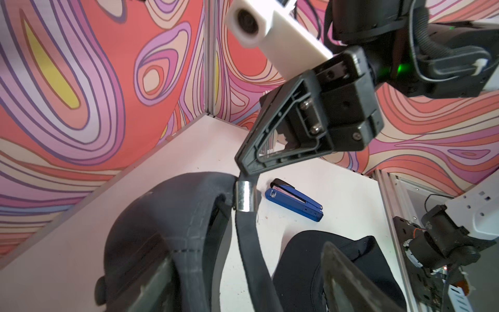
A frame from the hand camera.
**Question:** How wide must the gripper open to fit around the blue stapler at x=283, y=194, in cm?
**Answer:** ~5 centimeters

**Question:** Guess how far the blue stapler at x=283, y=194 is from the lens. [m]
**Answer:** ~0.47 meters

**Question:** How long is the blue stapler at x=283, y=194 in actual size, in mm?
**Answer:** ~145 millimeters

